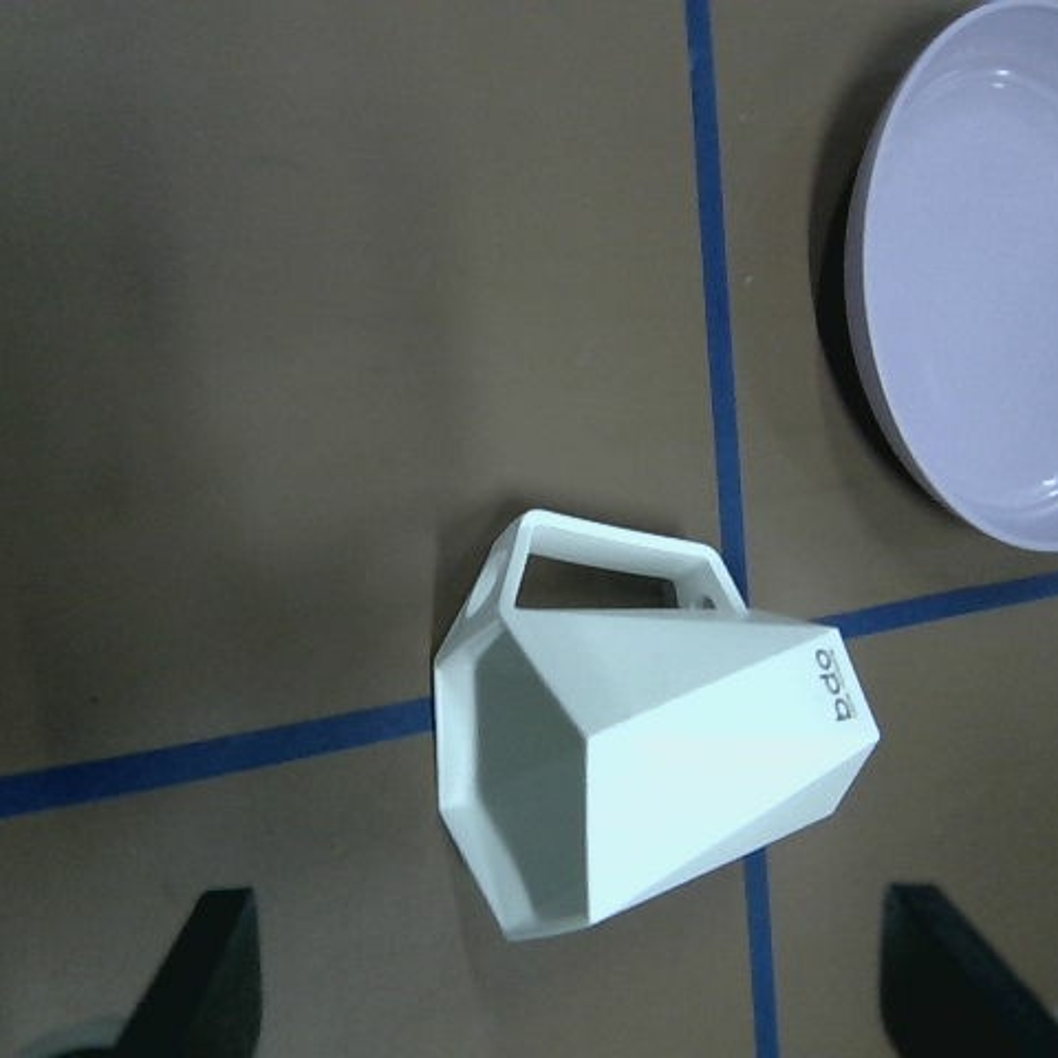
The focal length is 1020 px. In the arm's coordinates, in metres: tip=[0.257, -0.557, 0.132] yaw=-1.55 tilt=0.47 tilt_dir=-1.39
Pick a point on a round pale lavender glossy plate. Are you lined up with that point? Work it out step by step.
Round pale lavender glossy plate: at (1021, 225)
Going straight down, the gripper lands at: (325, 730)
Gap right in the image ≈ 0.280 m
Gap up in the image ≈ 0.166 m
Image right, in the arm's axes = (cos(yaw), sin(yaw)) = (cos(-1.55), sin(-1.55)) = (0.021, -1.000)
Image up, in the arm's axes = (-sin(yaw), cos(yaw)) = (1.000, 0.021)
Move = gap right * image right + gap up * image up = 0.280 * (0.021, -1.000) + 0.166 * (1.000, 0.021) = (0.172, -0.277) m
Goal = tip + move = (0.257, -0.557) + (0.172, -0.277) = (0.429, -0.834) m
Length of the move = sqrt(0.172^2 + (-0.277)^2) = 0.326 m
Lined up (within 0.02 m)? 0.326 >= 0.02, so no
